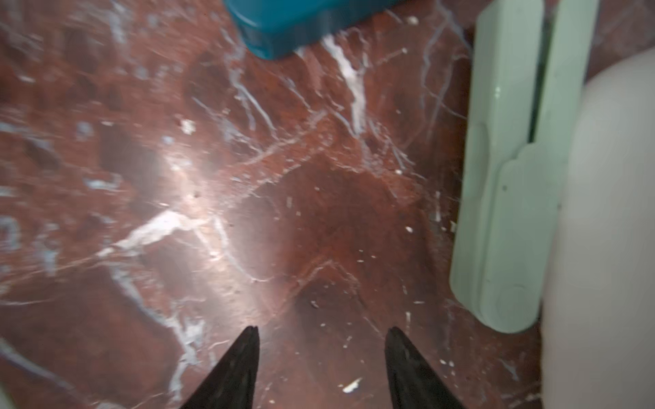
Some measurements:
Depth aside, aligning with the mint pliers at (507, 177) needs a move of 3.3 inches right and 2.1 inches up.
To be level with the mint pliers at (507, 177), the gripper must still advance 1.4 inches.
